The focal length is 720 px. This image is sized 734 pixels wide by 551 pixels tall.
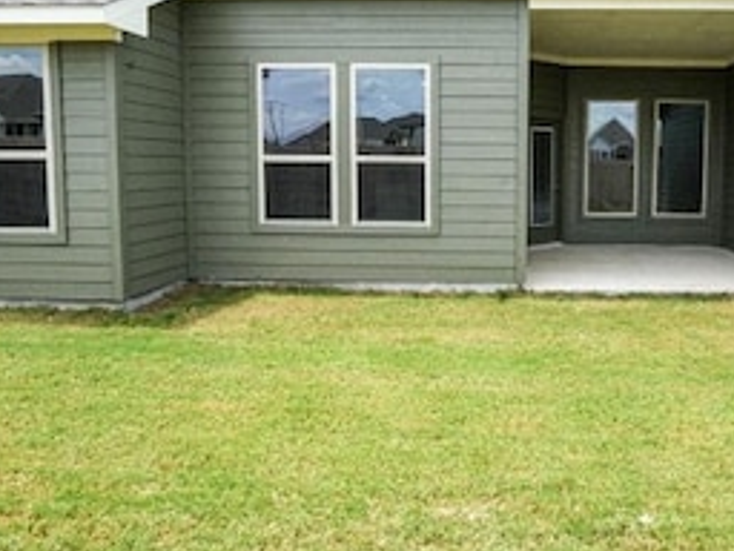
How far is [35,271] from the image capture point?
7.37 m

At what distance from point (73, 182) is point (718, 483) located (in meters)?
6.03

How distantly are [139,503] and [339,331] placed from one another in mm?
2894

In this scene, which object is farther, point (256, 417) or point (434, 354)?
point (434, 354)

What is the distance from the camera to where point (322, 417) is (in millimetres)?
4326

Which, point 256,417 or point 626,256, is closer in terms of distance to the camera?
point 256,417

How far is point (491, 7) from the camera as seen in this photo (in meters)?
6.94

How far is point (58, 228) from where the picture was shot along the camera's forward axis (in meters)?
7.22

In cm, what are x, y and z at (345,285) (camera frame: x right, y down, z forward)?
(-15, 7, 778)

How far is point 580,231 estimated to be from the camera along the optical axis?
11.0 metres

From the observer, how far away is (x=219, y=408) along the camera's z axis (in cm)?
456

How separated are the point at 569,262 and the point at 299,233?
3.56m

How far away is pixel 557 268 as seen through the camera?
8.67m

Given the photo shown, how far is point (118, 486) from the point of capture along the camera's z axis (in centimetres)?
364

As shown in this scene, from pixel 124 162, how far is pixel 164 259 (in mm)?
1145

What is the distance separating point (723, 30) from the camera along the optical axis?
7743mm

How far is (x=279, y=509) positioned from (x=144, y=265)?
4610 mm

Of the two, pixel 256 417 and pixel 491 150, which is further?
pixel 491 150

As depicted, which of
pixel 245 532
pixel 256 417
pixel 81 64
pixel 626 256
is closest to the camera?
pixel 245 532

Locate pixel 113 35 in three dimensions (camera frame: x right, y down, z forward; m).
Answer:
(-2.14, -2.13, 6.68)

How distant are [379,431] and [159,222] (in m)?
4.35

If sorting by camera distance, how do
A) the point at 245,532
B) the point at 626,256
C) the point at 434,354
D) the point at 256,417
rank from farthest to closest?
the point at 626,256, the point at 434,354, the point at 256,417, the point at 245,532

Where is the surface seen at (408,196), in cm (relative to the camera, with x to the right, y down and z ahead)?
(48, -85, 749)
